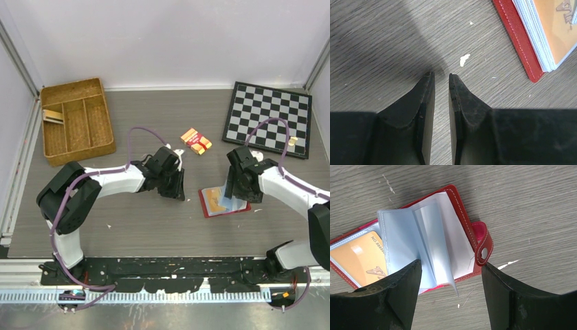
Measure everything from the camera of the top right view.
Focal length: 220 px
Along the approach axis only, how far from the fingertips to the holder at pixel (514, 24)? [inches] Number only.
1.4
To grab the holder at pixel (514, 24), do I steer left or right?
right
